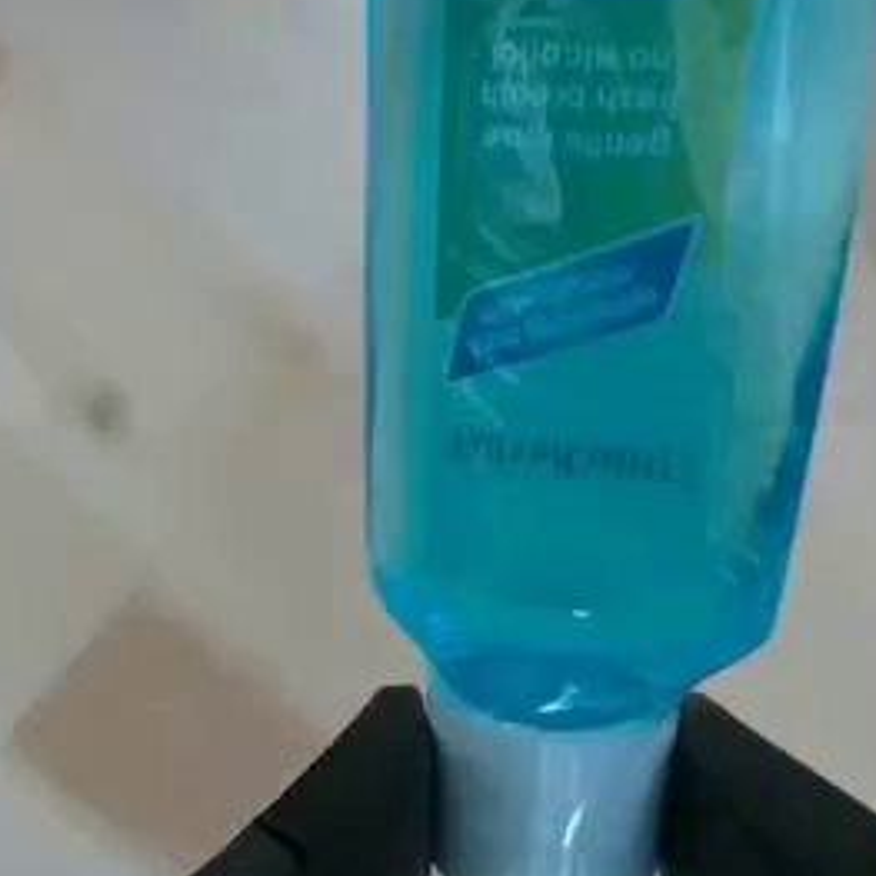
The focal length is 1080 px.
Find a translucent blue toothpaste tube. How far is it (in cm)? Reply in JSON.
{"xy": [614, 294], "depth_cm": 7.1}
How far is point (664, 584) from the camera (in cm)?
7.7
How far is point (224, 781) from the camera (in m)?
0.19
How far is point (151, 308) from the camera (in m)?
0.18
